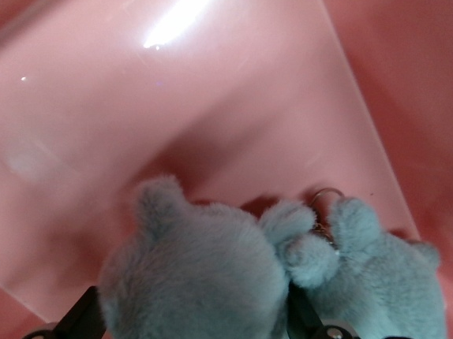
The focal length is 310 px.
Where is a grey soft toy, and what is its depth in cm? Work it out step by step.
Position in the image: (376, 284)
Edges: (304, 236), (444, 325)
Apparent size = sqrt((444 - 304)^2 + (325 - 236)^2) = 166 px
Real size ≈ 6.9 cm
Distance = focal length * real size / apparent size = 310 * 6.9 / 166 = 12.9 cm
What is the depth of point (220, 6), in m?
0.132
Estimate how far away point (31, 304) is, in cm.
17.5
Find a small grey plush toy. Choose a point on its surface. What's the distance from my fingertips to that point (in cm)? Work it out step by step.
Where the fingertips would meet: pixel (195, 290), depth ≈ 16.4 cm
Small grey plush toy: pixel (193, 288), depth ≈ 11.6 cm
Forward = object depth - fingertip depth = 11.6 - 16.4 = -4.8 cm
Right of the fingertips ≈ 0.2 cm
Down from the fingertips ≈ -1.8 cm
Straight-line distance = sqrt(forward^2 + right^2 + down^2) = sqrt((-4.8)^2 + 0.2^2 + (-1.8)^2) = 5.1 cm
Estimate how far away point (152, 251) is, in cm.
12.2
